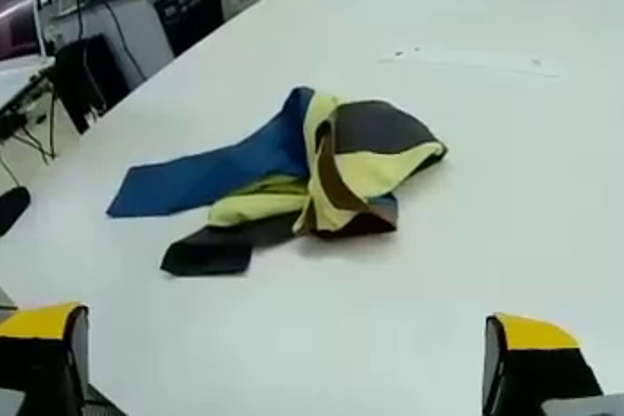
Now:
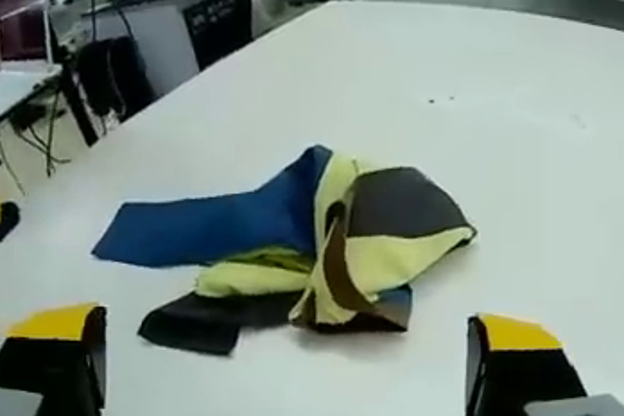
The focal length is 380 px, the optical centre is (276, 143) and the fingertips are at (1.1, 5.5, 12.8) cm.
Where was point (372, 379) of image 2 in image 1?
[371, 277]
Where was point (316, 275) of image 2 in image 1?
[313, 187]
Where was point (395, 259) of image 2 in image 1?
[378, 170]
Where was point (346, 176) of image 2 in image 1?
[328, 107]
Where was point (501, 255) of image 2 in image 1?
[471, 170]
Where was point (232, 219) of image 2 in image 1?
[231, 163]
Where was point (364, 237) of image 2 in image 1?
[350, 154]
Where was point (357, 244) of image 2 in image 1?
[344, 159]
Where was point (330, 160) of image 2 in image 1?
[313, 97]
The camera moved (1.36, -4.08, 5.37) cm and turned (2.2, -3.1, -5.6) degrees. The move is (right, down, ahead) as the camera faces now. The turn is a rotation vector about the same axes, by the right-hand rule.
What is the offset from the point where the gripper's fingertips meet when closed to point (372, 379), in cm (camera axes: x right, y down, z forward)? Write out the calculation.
Same point in image 1: (371, 277)
Lens distortion: too large to triangulate
Depth by eye ≈ 22.3 cm
Right of the camera ≈ 6.7 cm
Down from the camera ≈ 16.5 cm
Offset = (right, down, depth) − fingertips = (6.7, 16.5, 22.3) − (1.1, 5.5, 12.8) = (5.6, 11.0, 9.5) cm
If I closed now, would that point be between the fingertips? no
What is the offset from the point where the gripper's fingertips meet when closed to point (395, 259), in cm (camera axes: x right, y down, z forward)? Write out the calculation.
Same point in image 1: (378, 170)
Lens distortion: too large to triangulate
Depth by eye ≈ 26.6 cm
Right of the camera ≈ 8.9 cm
Down from the camera ≈ 8.7 cm
Offset = (right, down, depth) − fingertips = (8.9, 8.7, 26.6) − (1.1, 5.5, 12.8) = (7.8, 3.2, 13.8) cm
If I closed now, would that point be between the fingertips? no
